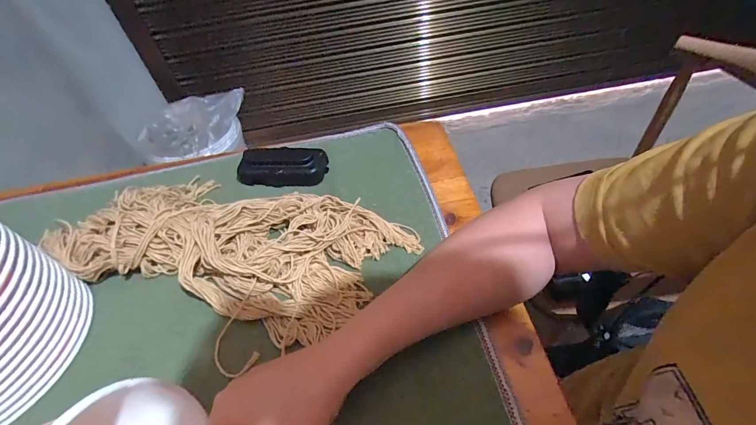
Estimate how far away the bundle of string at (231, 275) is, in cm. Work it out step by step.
Edge pixels: (40, 246), (424, 249)
Real size ≈ 38.9 cm
Apparent size = √((424 - 40)² + (249 - 246)²) = 384 px
Focal length ≈ 350 px
Distance from the camera = focal length × real size / apparent size = 350 × 38.9 / 384 = 35.5 cm
